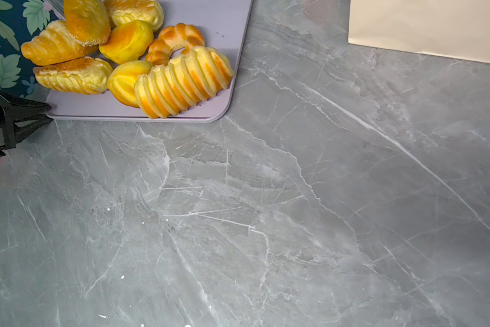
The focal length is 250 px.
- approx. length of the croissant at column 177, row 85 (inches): 5.8
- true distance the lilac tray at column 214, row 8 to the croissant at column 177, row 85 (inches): 7.9
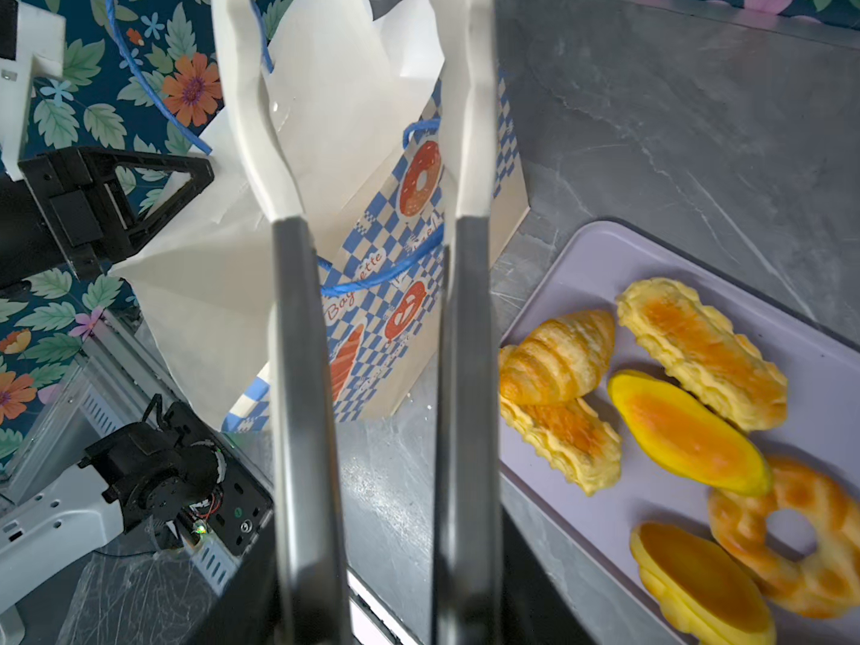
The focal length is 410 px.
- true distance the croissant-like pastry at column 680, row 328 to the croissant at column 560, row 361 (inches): 4.4
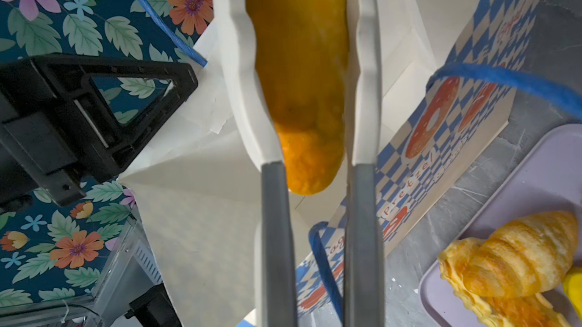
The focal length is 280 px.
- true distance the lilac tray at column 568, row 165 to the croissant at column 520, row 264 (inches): 5.6
